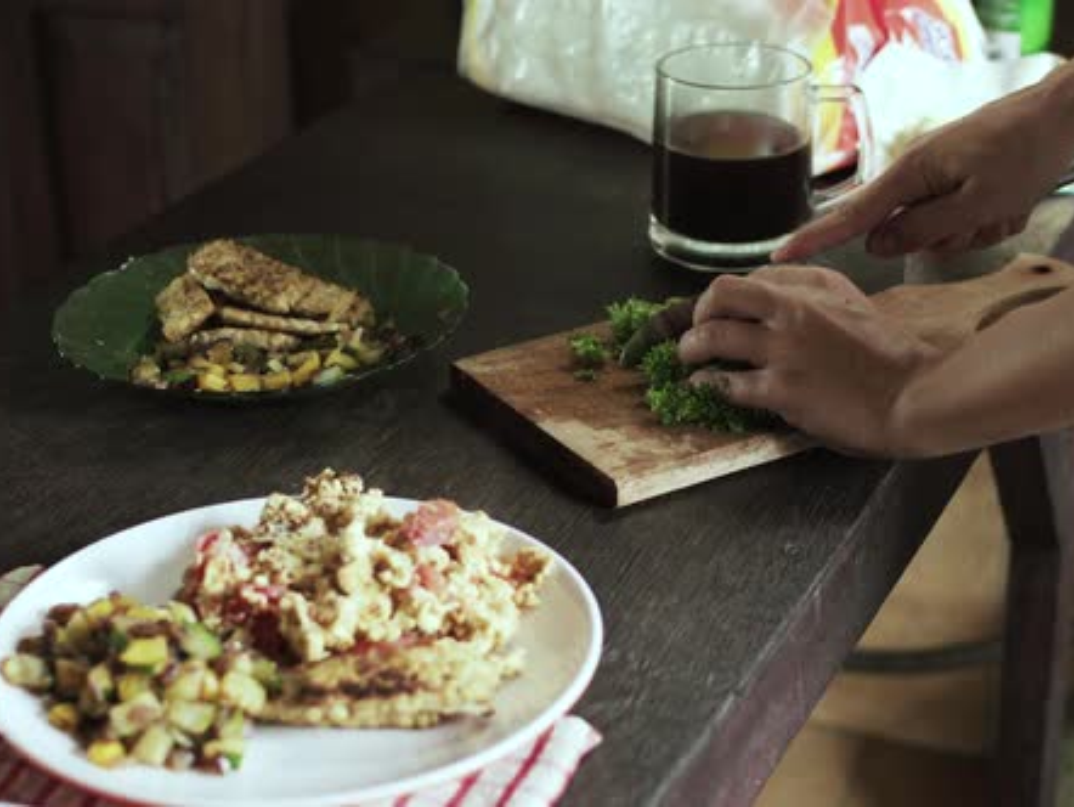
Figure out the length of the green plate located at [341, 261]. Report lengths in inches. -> About 8.6 in.
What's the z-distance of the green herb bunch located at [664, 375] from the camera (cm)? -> It's roughly 135.5 cm from the lens.
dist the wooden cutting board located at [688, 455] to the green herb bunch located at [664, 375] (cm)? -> The distance is about 7.1 cm.
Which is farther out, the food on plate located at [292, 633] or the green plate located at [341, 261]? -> The green plate is the farther one.
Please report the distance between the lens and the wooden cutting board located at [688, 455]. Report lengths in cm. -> Depth: 129.7 cm.
